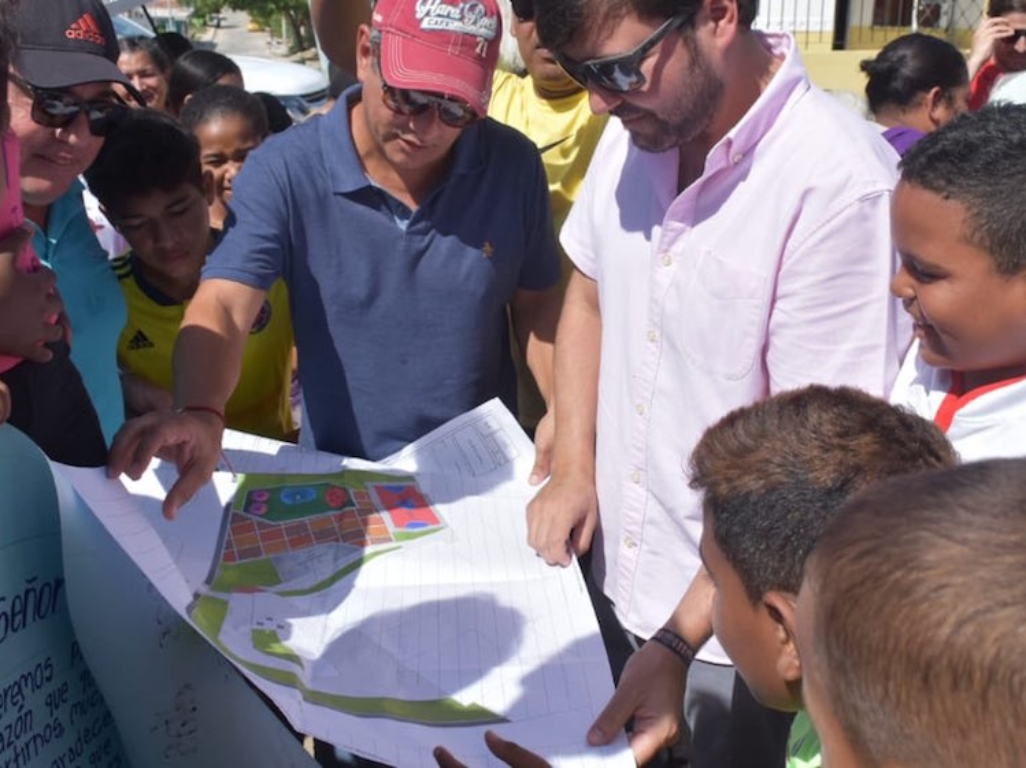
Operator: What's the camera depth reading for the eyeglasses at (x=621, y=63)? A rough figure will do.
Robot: 1.7 m.
